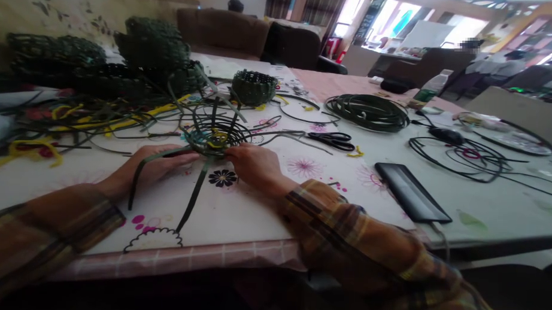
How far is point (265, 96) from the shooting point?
0.565 meters

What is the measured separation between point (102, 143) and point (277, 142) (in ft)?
1.198

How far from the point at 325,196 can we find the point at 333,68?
1771 millimetres

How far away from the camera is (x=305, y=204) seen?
27.5cm

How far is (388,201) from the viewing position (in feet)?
1.273

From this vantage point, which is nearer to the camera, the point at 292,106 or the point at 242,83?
the point at 242,83

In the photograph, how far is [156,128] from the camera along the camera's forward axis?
1.380 feet

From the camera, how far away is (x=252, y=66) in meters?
0.932

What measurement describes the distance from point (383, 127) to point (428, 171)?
207mm

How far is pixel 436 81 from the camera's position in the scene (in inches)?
29.41

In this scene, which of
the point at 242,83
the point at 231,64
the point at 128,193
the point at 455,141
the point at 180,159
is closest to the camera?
the point at 128,193

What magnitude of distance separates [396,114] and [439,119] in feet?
0.881

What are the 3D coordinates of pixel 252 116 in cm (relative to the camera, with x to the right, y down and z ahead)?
(-7.1, -15.6, 54.6)

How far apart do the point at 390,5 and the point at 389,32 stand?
846 millimetres

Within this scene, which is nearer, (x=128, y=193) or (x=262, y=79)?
(x=128, y=193)

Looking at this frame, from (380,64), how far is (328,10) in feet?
8.973

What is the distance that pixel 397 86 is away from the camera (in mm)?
1023

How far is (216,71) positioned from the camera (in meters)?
0.752

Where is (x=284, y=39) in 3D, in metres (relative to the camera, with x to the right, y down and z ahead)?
(0.076, -1.294, 1.426)

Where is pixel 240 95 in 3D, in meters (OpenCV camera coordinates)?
(-0.115, -0.251, 0.560)

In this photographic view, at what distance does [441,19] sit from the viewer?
4597 millimetres

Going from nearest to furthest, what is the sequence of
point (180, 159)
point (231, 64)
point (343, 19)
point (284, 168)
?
point (180, 159) < point (284, 168) < point (231, 64) < point (343, 19)

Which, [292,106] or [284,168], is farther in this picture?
[292,106]
